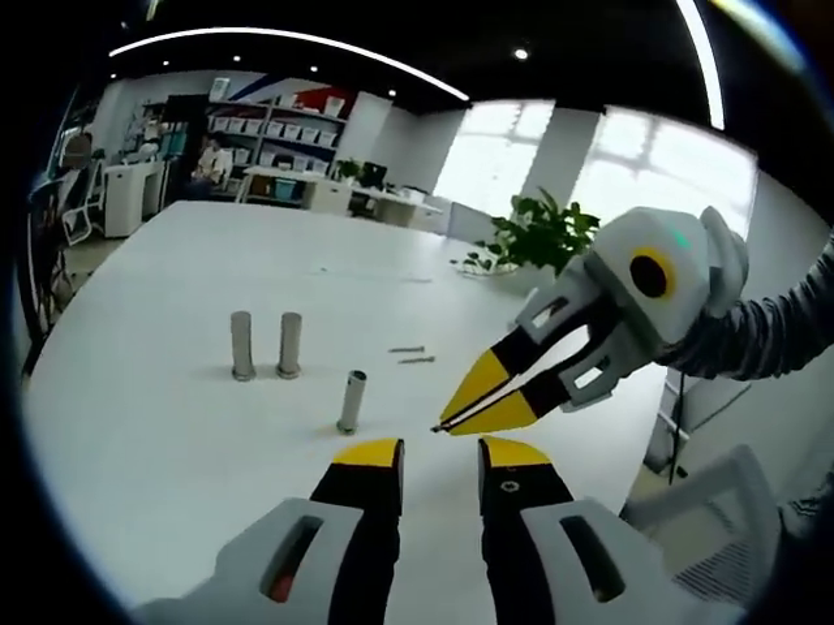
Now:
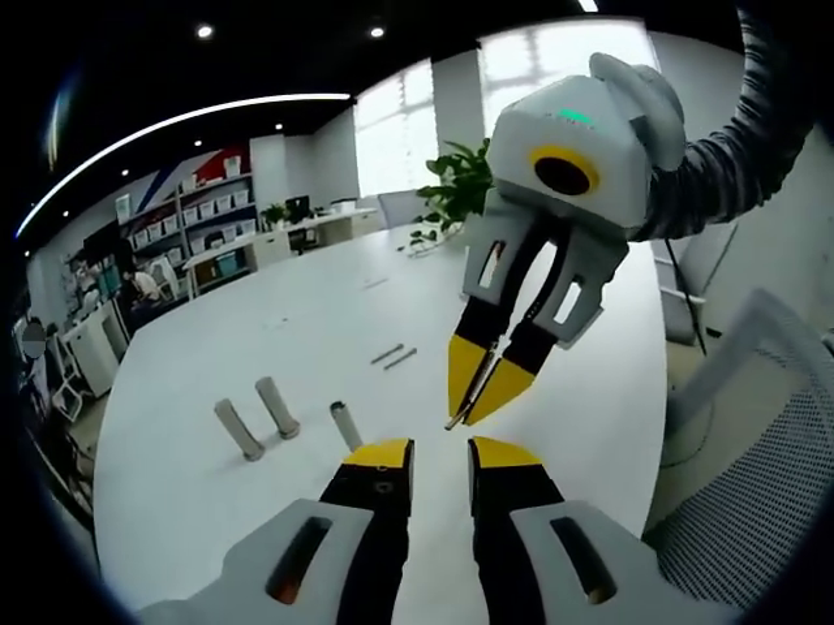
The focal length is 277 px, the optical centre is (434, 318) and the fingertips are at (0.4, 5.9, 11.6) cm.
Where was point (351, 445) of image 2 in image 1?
[345, 418]
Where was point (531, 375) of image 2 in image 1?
[534, 417]
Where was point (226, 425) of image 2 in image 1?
[233, 335]
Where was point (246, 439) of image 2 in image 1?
[245, 358]
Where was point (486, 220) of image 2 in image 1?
[562, 277]
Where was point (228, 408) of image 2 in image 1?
[246, 322]
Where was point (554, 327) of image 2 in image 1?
[571, 388]
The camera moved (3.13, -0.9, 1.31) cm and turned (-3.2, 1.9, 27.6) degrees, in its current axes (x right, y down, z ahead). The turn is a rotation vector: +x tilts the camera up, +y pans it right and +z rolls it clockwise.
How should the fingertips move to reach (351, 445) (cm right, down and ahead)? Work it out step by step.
Match in image 1: (345, 418)
Lens distortion: too large to triangulate
Depth by eye ≈ 20.0 cm
Right of the camera ≈ -6.7 cm
Down from the camera ≈ 10.3 cm
From the fingertips = (right, down, depth) - fingertips = (-6.7, 10.3, 20.0) - (0.4, 5.9, 11.6) = (-7.1, 4.4, 8.4) cm
If I closed now, would that point be between the fingertips? no
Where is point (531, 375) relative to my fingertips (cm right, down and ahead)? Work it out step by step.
Match in image 1: (534, 417)
Lens distortion: too large to triangulate
Depth by eye ≈ 13.1 cm
Right of the camera ≈ 4.8 cm
Down from the camera ≈ 2.9 cm
From the fingertips = (right, down, depth) - fingertips = (4.8, 2.9, 13.1) - (0.4, 5.9, 11.6) = (4.4, -3.0, 1.5) cm
If I closed now, would that point be between the fingertips? no
